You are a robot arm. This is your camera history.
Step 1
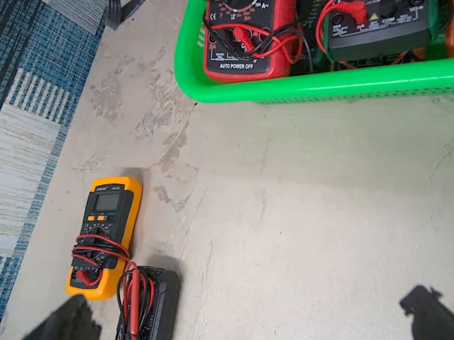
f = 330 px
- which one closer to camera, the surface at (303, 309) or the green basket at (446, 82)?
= green basket at (446, 82)
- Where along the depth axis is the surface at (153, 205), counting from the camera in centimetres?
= 45.9
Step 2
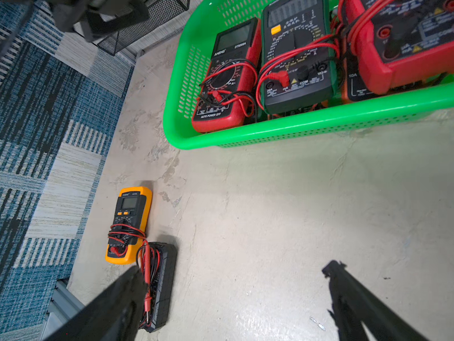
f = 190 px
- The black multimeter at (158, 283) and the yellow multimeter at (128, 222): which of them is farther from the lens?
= yellow multimeter
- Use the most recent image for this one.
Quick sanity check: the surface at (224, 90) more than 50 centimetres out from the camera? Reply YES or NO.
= NO.
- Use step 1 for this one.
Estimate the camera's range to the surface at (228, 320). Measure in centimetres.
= 34.5
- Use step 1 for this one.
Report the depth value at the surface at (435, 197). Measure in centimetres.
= 25.3
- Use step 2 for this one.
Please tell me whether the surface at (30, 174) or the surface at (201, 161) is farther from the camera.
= surface at (30, 174)
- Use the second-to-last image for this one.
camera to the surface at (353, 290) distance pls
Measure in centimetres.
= 27.7
